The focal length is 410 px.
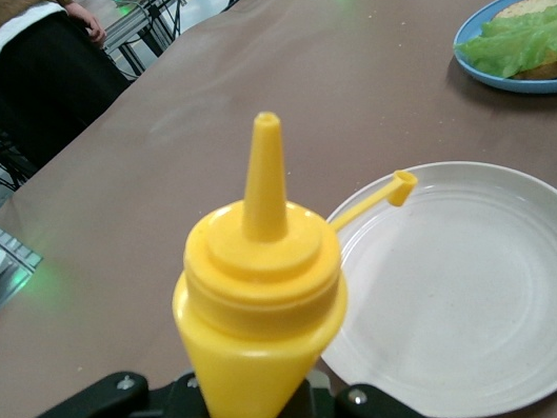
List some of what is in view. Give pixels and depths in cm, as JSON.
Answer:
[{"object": "yellow squeeze bottle", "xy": [261, 298], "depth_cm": 8.9}]

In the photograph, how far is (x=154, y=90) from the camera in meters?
0.79

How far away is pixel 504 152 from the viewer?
347 mm

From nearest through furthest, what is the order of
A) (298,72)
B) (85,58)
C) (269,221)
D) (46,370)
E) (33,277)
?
(269,221) → (46,370) → (33,277) → (298,72) → (85,58)

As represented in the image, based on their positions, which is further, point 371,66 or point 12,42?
point 12,42

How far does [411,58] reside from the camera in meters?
0.51

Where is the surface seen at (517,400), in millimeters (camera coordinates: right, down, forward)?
(126, 101, 209)

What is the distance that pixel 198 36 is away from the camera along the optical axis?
2.983 ft

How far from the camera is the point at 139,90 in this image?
0.82 m

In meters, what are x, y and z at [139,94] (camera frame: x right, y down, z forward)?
(-0.272, -0.225, 0.806)

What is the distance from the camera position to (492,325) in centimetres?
25.2

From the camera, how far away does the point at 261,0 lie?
0.91 meters

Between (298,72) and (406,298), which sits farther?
(298,72)

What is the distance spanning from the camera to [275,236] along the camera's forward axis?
0.09 metres

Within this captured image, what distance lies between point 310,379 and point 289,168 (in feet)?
1.13

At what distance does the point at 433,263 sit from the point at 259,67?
18.97 inches

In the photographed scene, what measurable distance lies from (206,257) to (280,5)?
854 mm

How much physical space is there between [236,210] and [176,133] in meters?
0.56
